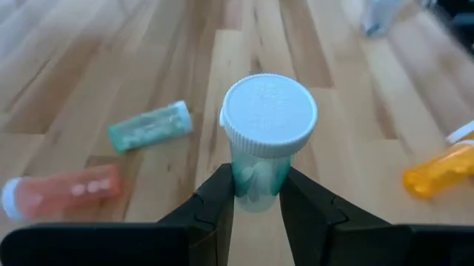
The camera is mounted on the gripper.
- What's the actual width across the green bottle at pixel (148, 127) in inches? A rough figure will do.
- 1 inch
- I want the one farther from the camera, the white cap or the green bottle at pixel (148, 127).
(A) the white cap (B) the green bottle
- B
- how far between the green bottle at pixel (148, 127) and the pink bottle at pixel (67, 190)
(A) 3 inches (B) 5 inches
- A
